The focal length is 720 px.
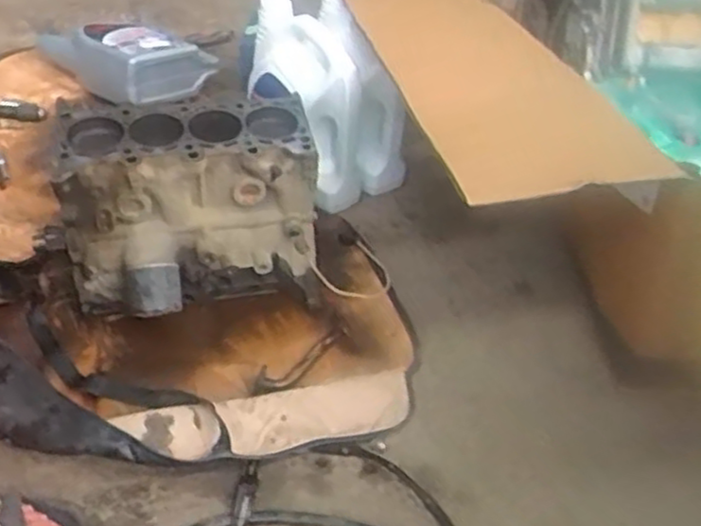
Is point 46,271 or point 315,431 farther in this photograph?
point 46,271

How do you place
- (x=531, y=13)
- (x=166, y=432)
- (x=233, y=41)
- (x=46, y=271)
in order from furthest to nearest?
1. (x=233, y=41)
2. (x=531, y=13)
3. (x=46, y=271)
4. (x=166, y=432)

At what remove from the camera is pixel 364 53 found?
43.35 inches

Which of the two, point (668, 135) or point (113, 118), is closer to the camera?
point (113, 118)

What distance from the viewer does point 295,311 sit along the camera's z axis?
1005mm

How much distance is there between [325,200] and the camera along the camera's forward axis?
3.827 ft

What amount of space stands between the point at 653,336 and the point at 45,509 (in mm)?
807

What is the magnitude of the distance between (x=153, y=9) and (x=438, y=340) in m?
1.089

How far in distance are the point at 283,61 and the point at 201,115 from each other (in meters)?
0.238

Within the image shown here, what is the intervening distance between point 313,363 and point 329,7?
59.3 centimetres

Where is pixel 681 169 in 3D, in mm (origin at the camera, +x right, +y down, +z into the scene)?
(332, -93, 727)

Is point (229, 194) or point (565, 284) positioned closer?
point (229, 194)

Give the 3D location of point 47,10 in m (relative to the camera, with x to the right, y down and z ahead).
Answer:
(-0.693, -0.577, 1.641)

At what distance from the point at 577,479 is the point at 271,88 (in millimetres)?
720

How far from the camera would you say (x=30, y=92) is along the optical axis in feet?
4.580

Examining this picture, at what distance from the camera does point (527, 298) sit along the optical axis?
107.3 centimetres

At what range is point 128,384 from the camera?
0.890 meters

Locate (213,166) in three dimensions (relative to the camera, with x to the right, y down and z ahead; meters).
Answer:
(-0.177, -0.124, 0.927)

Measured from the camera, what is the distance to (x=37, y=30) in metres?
1.602

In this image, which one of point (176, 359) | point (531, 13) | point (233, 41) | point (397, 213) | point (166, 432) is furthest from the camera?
point (233, 41)

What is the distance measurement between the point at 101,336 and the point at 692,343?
769 millimetres

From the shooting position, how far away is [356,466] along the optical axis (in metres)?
0.856

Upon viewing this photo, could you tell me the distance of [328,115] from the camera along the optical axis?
3.633 ft
